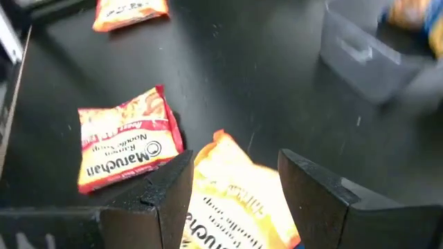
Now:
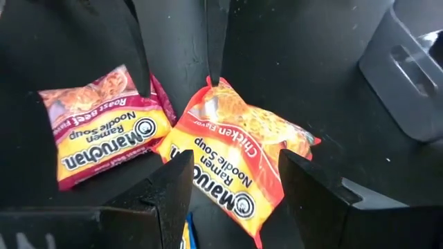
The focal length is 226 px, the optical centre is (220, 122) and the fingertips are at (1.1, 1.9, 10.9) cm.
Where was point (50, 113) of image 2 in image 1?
[82, 128]
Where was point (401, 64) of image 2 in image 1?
[346, 42]
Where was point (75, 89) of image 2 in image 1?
[104, 110]
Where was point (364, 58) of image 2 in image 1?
[322, 47]
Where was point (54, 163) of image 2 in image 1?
[77, 170]
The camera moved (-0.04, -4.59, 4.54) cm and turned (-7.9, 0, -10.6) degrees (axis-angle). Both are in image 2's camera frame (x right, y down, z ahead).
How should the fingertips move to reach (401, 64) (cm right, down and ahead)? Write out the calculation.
Match in image 1: (346, 42)
Lens distortion: small
Without the rotation = (346, 42) rotated by (7.9, 0, 10.6) degrees = (369, 32)
Disparity in x = 369 − 401 = -32 px
Pixels from centre = 369 − 220 = 149 px
Depth = (focal length × move right − pixels from centre × move ahead) / disparity = (226 × (-0.04) − 149 × 4.54) / (-32) = (-9.04 − 676.46) / (-32) = -685.5 / (-32) = 21.4 cm
Right of the camera ≈ 17.4 cm
Down from the camera ≈ -5.6 cm
From the fingertips = (right, down, depth) − fingertips = (17.4, -5.6, 21.4) − (1.1, 1.9, 10.9) = (16.3, -7.5, 10.5) cm
Between the fingers? no
